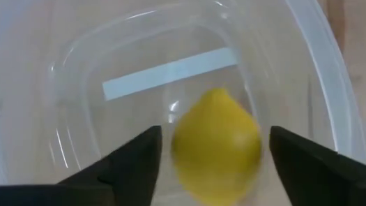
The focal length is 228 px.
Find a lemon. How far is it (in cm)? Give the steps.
Location: (217, 149)
Edges: (184, 188), (251, 116)
Span in the image = √((251 - 184)² + (188 - 116)²) = 98 px
Actual span ≈ 4.7 cm
Distance = focal length · actual span / span in the image = 228 · 4.7 / 98 = 10.9 cm
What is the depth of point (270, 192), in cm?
14.2
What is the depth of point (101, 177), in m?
0.06
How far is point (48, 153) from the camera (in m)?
0.15
